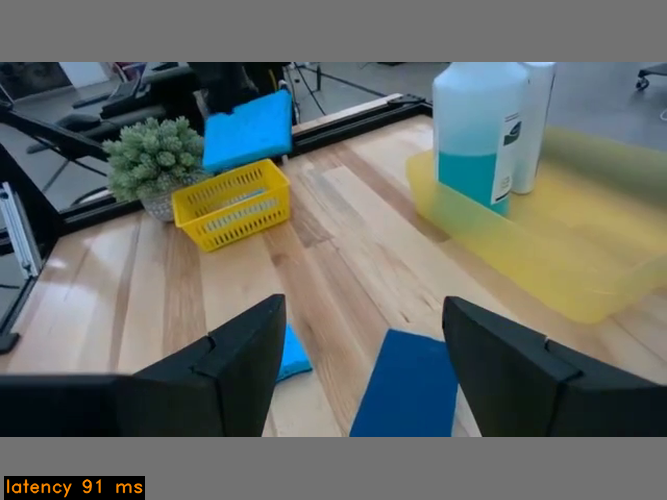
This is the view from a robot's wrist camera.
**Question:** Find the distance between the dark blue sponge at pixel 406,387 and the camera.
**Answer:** 24.8 centimeters

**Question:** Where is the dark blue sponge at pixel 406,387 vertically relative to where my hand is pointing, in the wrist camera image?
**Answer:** down by 12.5 centimeters

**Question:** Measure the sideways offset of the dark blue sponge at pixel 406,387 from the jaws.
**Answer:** right by 4.2 centimeters

